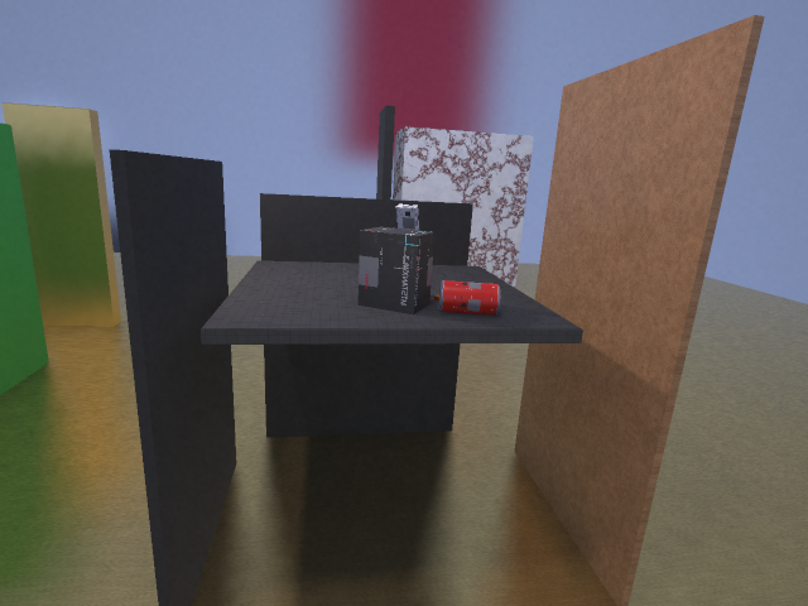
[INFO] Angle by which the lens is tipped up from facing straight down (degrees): 75
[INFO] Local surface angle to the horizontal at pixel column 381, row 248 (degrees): 90
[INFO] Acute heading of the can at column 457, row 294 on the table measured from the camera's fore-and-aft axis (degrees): 87
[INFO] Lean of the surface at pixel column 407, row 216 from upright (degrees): 19
